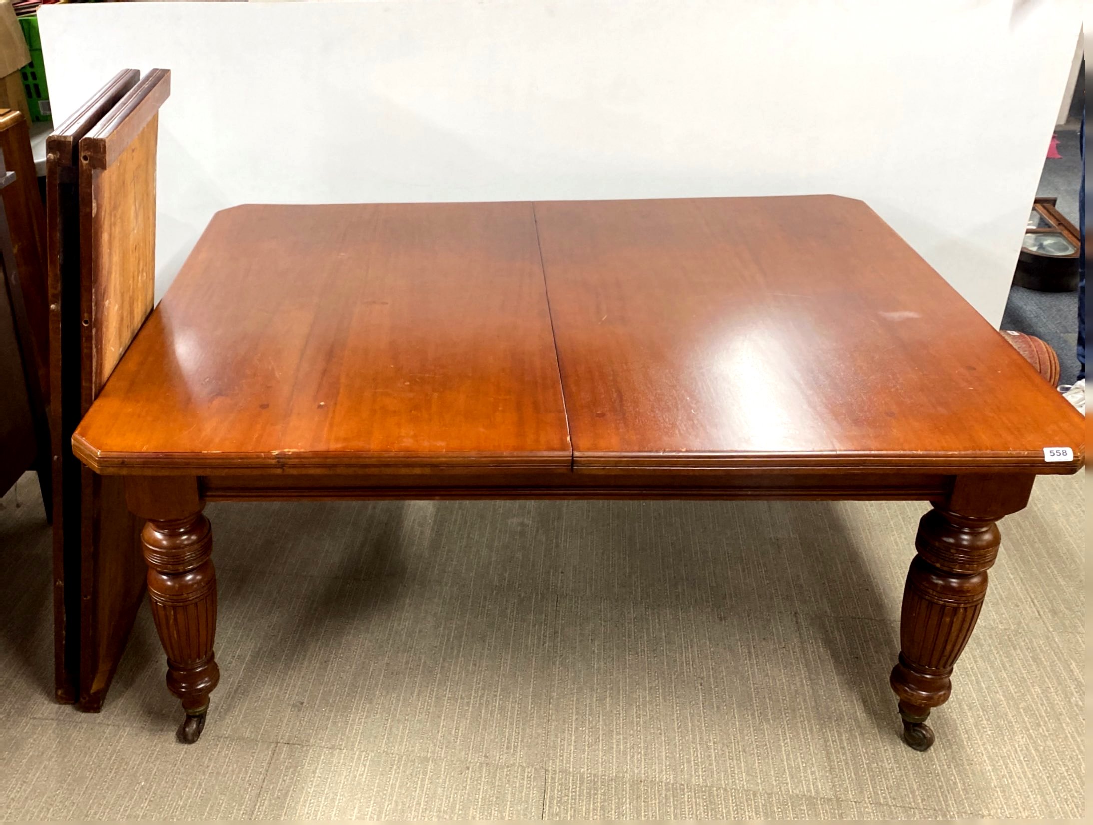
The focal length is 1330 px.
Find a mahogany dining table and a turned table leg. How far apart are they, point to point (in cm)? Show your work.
Mahogany dining table: pixel (577, 387), depth ≈ 213.5 cm
Turned table leg: pixel (946, 593), depth ≈ 222.2 cm
Gap across the image ≈ 70.7 cm
Depth gap = 222.2 - 213.5 = 8.7 cm
Straight-line distance = √(gap across the image² + depth gap²) = √(70.7² + 8.7²) = 71.2 cm
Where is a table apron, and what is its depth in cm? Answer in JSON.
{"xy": [576, 489], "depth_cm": 211.6}
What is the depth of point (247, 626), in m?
2.655
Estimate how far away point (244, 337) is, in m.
2.266
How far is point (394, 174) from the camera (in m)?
3.072
